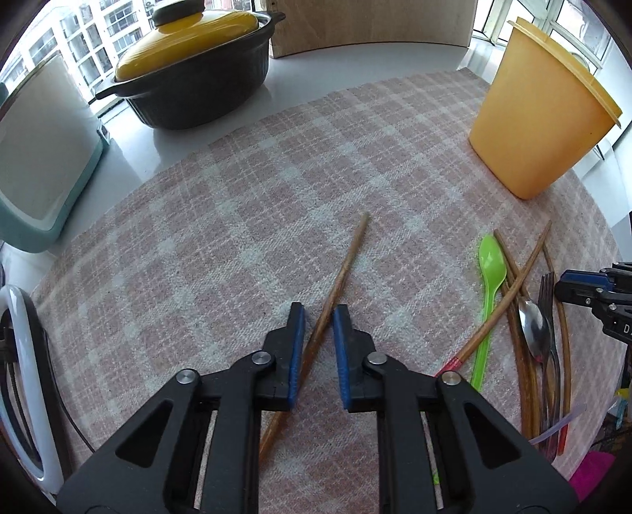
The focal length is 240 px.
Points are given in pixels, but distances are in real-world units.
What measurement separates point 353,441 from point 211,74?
10.30 inches

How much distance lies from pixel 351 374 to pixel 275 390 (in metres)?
0.025

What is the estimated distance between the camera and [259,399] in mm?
65

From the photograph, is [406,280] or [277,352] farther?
[406,280]

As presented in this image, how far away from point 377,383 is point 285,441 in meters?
0.075

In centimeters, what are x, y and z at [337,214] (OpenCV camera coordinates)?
(1.3, -2.2, 15.1)

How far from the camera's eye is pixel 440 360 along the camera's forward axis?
0.384 ft

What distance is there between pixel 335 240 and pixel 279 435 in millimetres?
117

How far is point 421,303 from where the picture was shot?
0.426 ft

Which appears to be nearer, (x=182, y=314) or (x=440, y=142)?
(x=182, y=314)

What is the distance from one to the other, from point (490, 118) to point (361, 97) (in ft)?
0.411

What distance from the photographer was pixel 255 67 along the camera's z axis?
17.4cm

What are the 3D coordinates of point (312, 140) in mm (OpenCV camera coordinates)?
(-4, -84, 176)

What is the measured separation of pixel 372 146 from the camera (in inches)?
6.91

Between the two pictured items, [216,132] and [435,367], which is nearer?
[435,367]

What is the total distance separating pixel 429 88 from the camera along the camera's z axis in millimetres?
224

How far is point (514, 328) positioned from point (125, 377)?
0.261m

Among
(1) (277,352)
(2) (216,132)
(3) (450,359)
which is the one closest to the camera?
(1) (277,352)

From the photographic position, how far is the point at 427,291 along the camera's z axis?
0.133 meters

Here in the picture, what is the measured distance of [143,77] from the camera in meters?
0.109

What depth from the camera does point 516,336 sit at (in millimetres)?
118

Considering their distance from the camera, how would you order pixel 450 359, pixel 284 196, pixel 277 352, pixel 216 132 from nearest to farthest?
pixel 277 352
pixel 450 359
pixel 284 196
pixel 216 132

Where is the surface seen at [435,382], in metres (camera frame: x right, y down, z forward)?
(0.039, 0.044, 0.064)
